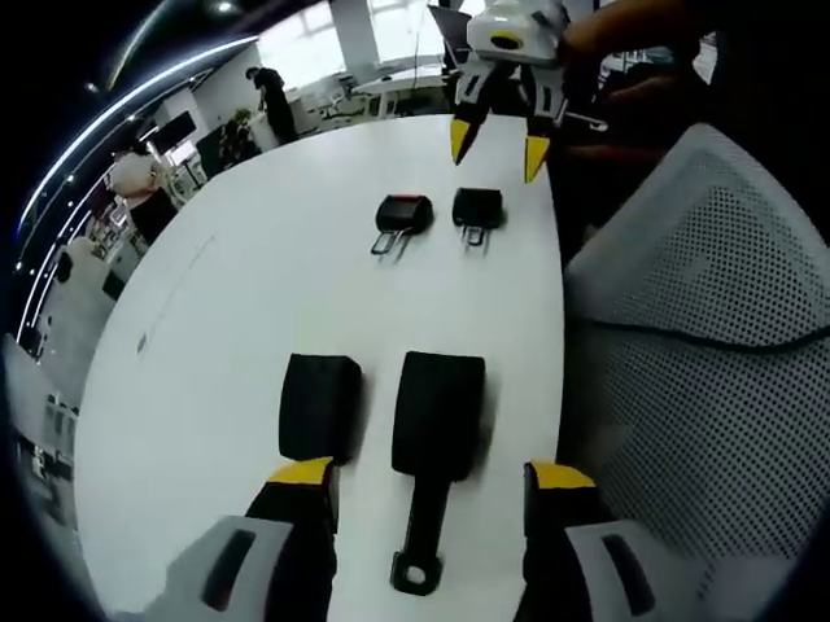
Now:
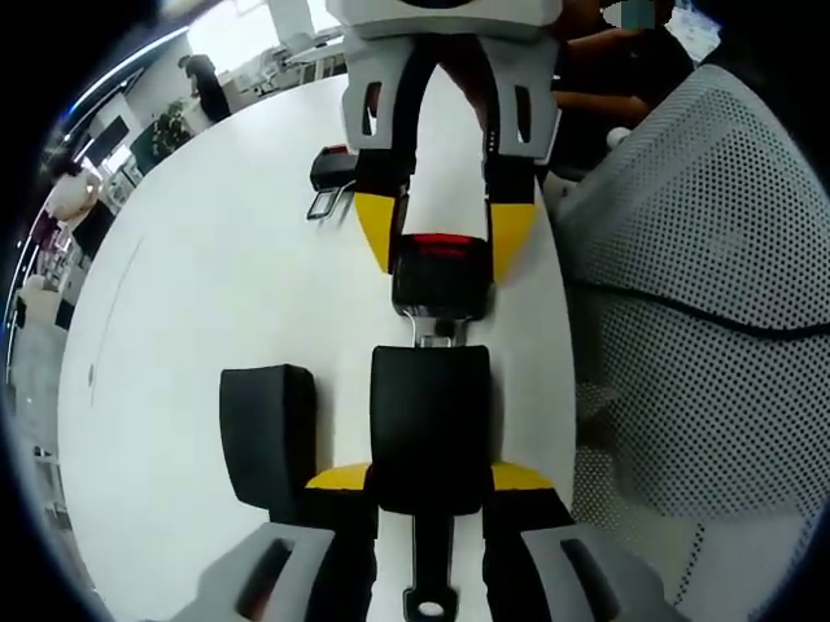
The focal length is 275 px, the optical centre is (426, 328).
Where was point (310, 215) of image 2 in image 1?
[373, 251]
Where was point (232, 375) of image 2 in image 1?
[300, 358]
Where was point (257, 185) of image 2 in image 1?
[326, 215]
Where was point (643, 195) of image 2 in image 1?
[633, 248]
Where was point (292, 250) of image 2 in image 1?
[355, 275]
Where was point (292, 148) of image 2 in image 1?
[357, 185]
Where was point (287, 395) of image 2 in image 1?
[342, 376]
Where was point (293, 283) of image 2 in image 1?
[354, 300]
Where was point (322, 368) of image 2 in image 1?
[369, 365]
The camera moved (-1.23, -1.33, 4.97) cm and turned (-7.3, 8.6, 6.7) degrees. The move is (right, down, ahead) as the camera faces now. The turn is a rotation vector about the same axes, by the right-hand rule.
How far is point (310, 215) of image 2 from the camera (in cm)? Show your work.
Same point in image 1: (373, 251)
Lens distortion: too large to triangulate
Depth ≈ 17.4 cm
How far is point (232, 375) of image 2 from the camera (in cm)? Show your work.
Same point in image 1: (300, 358)
Lens distortion: too large to triangulate
Depth ≈ 11.2 cm
